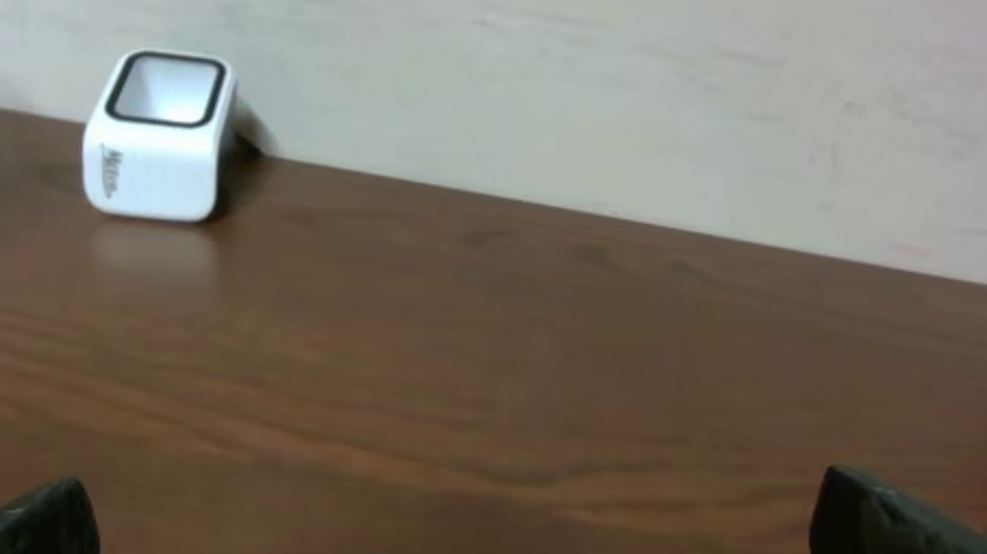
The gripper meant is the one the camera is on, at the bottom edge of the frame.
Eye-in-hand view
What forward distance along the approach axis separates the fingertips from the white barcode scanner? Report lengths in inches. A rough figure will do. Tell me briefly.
Roughly 15 in.
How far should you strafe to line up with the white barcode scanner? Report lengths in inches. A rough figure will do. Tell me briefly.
Should be 7 in to the left.
